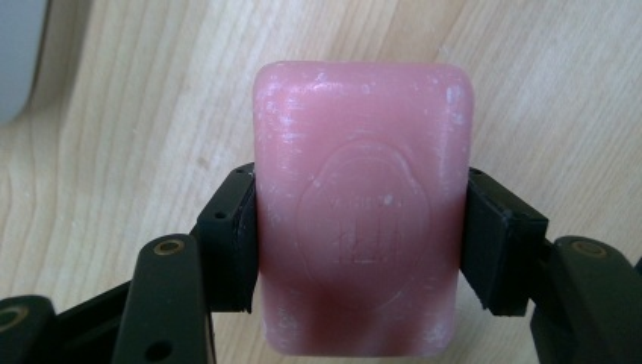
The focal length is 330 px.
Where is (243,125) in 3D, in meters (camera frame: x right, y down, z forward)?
(-0.031, -0.023, 0.130)

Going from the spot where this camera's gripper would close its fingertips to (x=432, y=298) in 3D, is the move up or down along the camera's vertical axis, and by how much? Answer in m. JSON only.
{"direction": "down", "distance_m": 0.024}

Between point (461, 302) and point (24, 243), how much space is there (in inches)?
7.63

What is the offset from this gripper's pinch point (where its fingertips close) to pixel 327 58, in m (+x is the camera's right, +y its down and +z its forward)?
(-0.007, -0.048, 0.012)

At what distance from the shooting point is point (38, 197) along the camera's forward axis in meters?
0.14

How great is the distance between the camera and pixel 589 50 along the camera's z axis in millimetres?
121

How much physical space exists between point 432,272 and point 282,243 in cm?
3.4

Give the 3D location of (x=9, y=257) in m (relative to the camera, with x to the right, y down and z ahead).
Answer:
(-0.137, 0.033, 0.144)

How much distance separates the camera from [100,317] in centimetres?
6.2

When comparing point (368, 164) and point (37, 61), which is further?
point (37, 61)

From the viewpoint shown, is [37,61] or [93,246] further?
[93,246]

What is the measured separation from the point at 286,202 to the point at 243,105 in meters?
0.07

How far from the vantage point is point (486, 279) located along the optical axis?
0.226 feet

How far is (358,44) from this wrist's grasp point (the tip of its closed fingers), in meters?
0.05

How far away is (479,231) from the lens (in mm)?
71

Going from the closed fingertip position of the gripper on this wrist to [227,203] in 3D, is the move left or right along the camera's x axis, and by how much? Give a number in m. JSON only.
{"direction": "left", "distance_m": 0.030}

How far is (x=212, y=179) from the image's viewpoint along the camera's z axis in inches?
5.32

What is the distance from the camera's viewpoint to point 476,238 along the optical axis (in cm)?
7.2

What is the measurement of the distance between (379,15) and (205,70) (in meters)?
0.07

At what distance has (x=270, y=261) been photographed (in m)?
0.07

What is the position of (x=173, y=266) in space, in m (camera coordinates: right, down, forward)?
(-0.028, 0.016, 0.061)

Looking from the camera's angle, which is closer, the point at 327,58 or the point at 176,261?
the point at 176,261

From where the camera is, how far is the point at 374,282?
73 millimetres

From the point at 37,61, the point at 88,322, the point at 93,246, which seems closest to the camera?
the point at 88,322

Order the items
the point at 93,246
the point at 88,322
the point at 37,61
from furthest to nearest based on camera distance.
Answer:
the point at 93,246 → the point at 37,61 → the point at 88,322

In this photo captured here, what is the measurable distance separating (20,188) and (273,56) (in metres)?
0.12

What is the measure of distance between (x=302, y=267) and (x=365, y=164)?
27 mm
